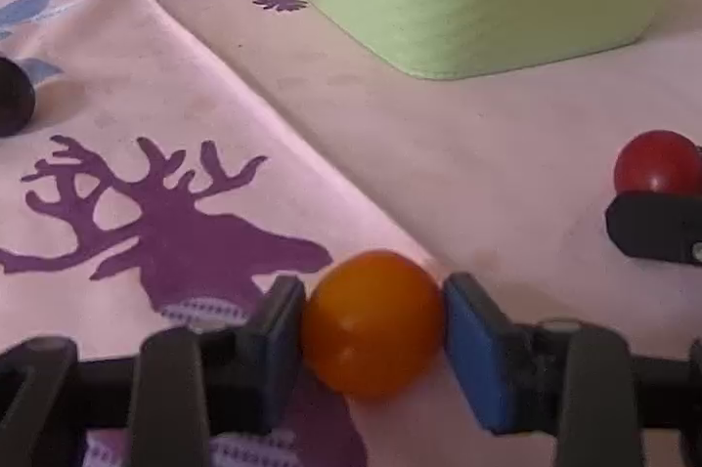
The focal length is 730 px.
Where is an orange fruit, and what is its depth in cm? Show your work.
Pixel: (373, 318)
Edge pixels: (319, 378), (425, 272)
Span in the image = √((425 - 319)² + (378 - 272)²) = 150 px
Physical span ≈ 3.1 cm
Depth = focal length × physical span / span in the image = 730 × 3.1 / 150 = 15.1 cm
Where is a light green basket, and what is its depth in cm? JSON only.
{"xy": [433, 15], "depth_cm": 25.5}
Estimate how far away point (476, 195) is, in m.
0.219
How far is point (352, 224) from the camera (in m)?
0.203
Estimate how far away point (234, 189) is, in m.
0.213
